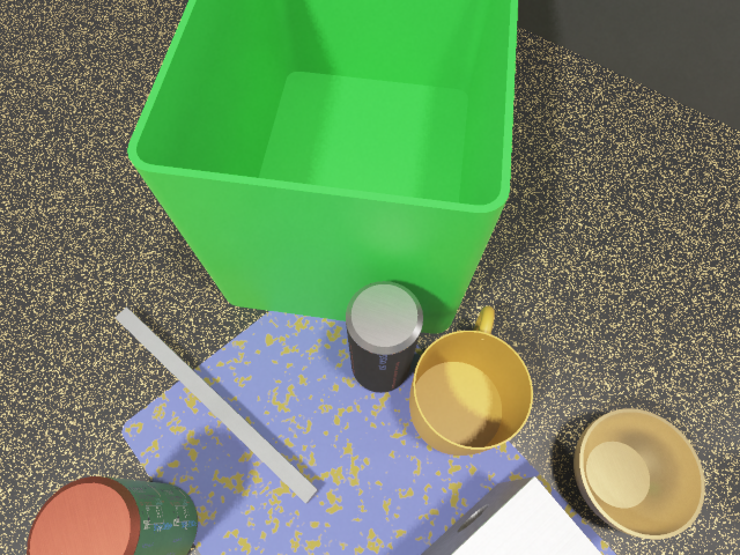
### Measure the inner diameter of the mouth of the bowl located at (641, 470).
87mm

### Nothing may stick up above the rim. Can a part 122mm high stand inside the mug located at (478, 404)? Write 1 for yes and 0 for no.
0

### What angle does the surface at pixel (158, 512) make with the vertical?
0°

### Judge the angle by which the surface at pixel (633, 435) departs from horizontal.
50°

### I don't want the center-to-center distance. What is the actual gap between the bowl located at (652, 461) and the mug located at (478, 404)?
51mm

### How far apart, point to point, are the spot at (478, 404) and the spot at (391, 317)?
158mm

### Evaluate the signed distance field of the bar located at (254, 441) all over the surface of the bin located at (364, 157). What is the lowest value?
66mm

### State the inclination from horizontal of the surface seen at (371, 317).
0°

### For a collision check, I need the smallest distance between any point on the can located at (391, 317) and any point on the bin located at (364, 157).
10mm

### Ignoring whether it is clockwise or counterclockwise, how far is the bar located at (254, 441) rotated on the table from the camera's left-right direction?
40°

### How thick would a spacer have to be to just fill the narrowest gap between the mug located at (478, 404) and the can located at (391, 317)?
6mm

